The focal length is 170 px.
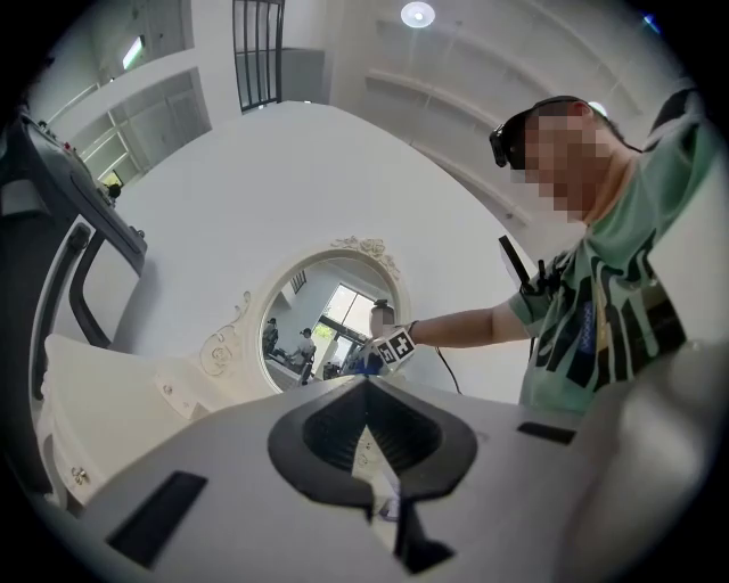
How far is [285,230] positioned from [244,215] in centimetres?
24.0

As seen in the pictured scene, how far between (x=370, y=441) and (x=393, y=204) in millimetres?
1027

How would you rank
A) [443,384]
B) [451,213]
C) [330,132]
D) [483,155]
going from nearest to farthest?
1. [443,384]
2. [451,213]
3. [330,132]
4. [483,155]

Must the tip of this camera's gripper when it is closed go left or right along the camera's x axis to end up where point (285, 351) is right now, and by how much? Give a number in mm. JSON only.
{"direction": "left", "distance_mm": 277}

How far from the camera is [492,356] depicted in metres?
0.651

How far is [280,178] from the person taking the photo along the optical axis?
810 millimetres

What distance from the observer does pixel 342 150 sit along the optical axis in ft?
3.438

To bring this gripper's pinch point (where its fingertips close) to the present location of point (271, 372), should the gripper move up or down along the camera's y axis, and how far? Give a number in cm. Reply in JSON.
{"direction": "down", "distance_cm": 21.6}

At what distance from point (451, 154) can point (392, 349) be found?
15.728 ft

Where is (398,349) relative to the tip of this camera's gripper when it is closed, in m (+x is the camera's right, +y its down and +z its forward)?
(0.070, 0.081, 0.271)

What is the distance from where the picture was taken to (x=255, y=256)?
60.0cm

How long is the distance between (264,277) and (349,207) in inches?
20.23

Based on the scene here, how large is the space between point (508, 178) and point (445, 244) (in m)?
4.391

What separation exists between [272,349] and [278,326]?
0.081 m

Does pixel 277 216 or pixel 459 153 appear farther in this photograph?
pixel 459 153

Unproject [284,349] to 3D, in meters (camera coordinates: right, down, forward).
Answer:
(-0.273, 0.198, 0.540)

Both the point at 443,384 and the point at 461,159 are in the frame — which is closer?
the point at 443,384

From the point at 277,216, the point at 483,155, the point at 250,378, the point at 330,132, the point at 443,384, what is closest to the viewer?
the point at 250,378

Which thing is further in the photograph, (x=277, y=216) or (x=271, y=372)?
(x=277, y=216)

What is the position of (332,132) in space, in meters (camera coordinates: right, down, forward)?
(-0.284, -1.398, 1.182)

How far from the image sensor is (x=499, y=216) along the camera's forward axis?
3386 millimetres

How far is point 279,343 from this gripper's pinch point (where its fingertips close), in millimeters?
541

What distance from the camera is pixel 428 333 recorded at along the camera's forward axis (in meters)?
0.453

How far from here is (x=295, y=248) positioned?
0.645 m

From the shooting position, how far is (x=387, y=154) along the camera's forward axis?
1156 mm

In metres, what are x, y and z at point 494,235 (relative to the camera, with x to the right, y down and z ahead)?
(0.927, -0.398, 1.018)

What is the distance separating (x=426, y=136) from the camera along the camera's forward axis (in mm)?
3068
